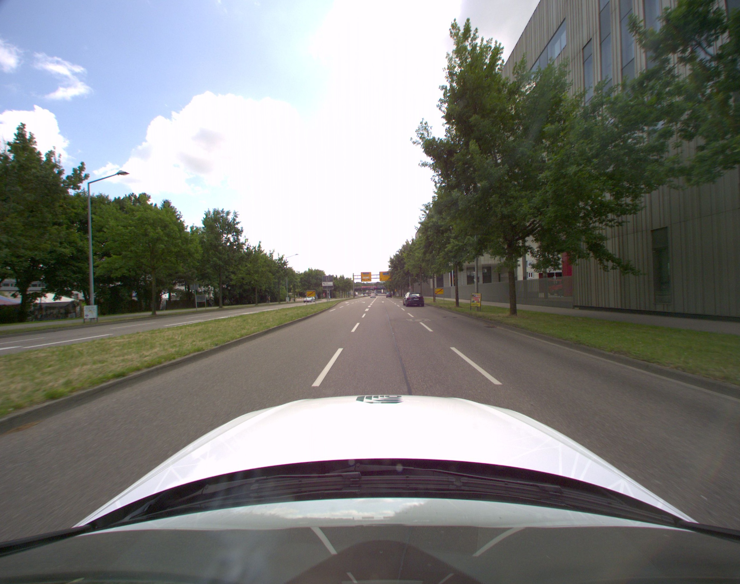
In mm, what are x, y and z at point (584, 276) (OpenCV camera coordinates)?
(13494, -913, 17871)

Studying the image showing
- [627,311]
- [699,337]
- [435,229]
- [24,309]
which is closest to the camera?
[699,337]

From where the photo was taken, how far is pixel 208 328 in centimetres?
1074

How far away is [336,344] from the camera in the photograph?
788 centimetres

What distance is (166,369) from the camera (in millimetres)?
5347

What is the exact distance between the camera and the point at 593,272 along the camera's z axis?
670 inches

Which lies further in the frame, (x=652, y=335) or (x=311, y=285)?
(x=311, y=285)

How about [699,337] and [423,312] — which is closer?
[699,337]

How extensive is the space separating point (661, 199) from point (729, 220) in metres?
2.86

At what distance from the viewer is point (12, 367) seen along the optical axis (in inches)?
208

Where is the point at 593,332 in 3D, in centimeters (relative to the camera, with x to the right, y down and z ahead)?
(639, 122, 812)

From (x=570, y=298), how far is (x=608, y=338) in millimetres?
14276

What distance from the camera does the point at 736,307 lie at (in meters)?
10.3

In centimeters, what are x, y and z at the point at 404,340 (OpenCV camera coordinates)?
(90, 150, 834)

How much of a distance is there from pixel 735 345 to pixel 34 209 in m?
28.7

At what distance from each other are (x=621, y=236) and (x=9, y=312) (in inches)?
1843

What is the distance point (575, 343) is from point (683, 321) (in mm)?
7844

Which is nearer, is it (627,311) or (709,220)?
(709,220)

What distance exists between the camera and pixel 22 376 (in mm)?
4480

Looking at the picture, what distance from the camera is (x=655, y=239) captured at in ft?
43.2

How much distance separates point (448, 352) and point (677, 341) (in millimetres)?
5705

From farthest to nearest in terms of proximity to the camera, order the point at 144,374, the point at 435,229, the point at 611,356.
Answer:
the point at 435,229
the point at 611,356
the point at 144,374

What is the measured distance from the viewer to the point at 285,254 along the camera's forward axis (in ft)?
177
